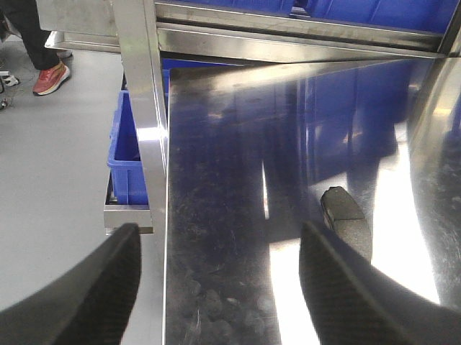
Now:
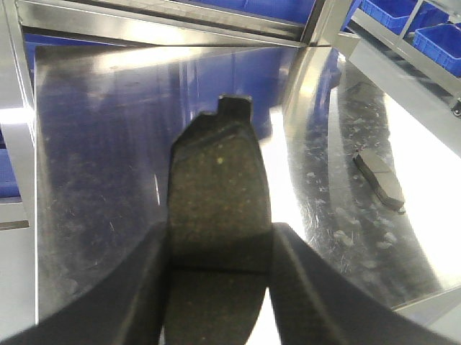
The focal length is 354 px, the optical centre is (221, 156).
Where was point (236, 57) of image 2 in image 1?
[360, 71]
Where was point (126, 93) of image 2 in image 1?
[247, 109]
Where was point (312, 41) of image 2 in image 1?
[452, 51]
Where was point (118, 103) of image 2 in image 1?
[240, 118]
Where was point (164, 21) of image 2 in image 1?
[286, 39]
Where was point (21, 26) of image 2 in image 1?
[160, 51]
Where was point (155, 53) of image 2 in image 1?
[275, 71]
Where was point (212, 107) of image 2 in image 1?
[334, 122]
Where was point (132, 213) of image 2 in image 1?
[252, 223]
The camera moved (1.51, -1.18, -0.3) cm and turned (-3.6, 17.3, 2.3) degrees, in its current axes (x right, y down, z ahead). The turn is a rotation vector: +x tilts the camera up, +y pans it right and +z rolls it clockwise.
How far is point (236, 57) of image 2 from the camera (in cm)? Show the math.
Same point in image 1: (360, 71)
Lens distortion: small
Without the rotation = (360, 71) rotated by (3.6, -17.3, -2.3) degrees = (244, 50)
Shift in x = 244 − 236 = 8 px, too small to triangulate
Depth by eye ≈ 69.8 cm
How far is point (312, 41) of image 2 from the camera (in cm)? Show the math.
Same point in image 1: (452, 51)
Lens distortion: small
Without the rotation = (452, 51) rotated by (3.6, -17.3, -2.3) degrees = (320, 35)
Shift in x = 320 − 312 = 8 px, too small to triangulate
Depth by eye ≈ 79.8 cm
